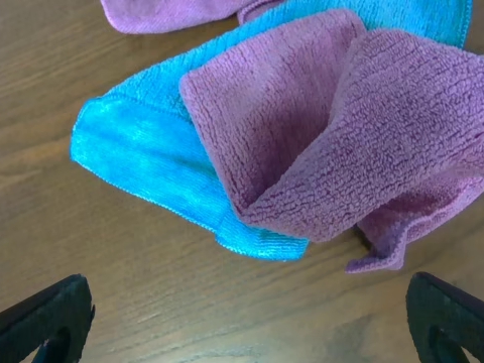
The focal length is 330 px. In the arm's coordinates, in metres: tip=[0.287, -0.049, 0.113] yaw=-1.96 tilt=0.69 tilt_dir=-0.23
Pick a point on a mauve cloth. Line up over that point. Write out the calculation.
Mauve cloth: pixel (366, 137)
Spot straight below the gripper: (269, 280)
Error right in the picture ≈ 0.048 m
Error up in the picture ≈ 0.064 m
Picture right, in the arm's axes = (cos(yaw), sin(yaw)) = (cos(-1.96), sin(-1.96)) = (-0.379, -0.925)
Picture up, in the arm's axes = (-sin(yaw), cos(yaw)) = (0.925, -0.379)
Move = error right · picture right + error up · picture up = 0.048 · (-0.379, -0.925) + 0.064 · (0.925, -0.379) = (0.041, -0.069) m
Target = tip + move = (0.287, -0.049) + (0.041, -0.069) = (0.328, -0.118) m
Length of the move = √(0.041² + (-0.069)²) = 0.080 m
Lined up already (within 0.02 m)? 0.080 ≥ 0.02, so no
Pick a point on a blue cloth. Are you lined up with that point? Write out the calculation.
Blue cloth: pixel (136, 145)
Spot straight below the gripper: (269, 280)
Error right in the picture ≈ -0.096 m
Error up in the picture ≈ 0.096 m
Picture right, in the arm's axes = (cos(yaw), sin(yaw)) = (cos(-1.96), sin(-1.96)) = (-0.379, -0.925)
Picture up, in the arm's axes = (-sin(yaw), cos(yaw)) = (0.925, -0.379)
Move = error right · picture right + error up · picture up = -0.096 · (-0.379, -0.925) + 0.096 · (0.925, -0.379) = (0.125, 0.052) m
Target = tip + move = (0.287, -0.049) + (0.125, 0.052) = (0.412, 0.003) m
Length of the move = √(0.125² + 0.052²) = 0.135 m
Lined up (within 0.02 m)? 0.135 ≥ 0.02, so no
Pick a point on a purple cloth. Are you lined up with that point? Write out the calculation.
Purple cloth: pixel (138, 16)
Spot straight below the gripper: (269, 280)
Error right in the picture ≈ -0.096 m
Error up in the picture ≈ 0.195 m
Picture right, in the arm's axes = (cos(yaw), sin(yaw)) = (cos(-1.96), sin(-1.96)) = (-0.379, -0.925)
Picture up, in the arm's axes = (-sin(yaw), cos(yaw)) = (0.925, -0.379)
Move = error right · picture right + error up · picture up = -0.096 · (-0.379, -0.925) + 0.195 · (0.925, -0.379) = (0.217, 0.015) m
Target = tip + move = (0.287, -0.049) + (0.217, 0.015) = (0.504, -0.034) m
Length of the move = √(0.217² + 0.015²) = 0.218 m
Lined up (within 0.02 m)? 0.218 ≥ 0.02, so no
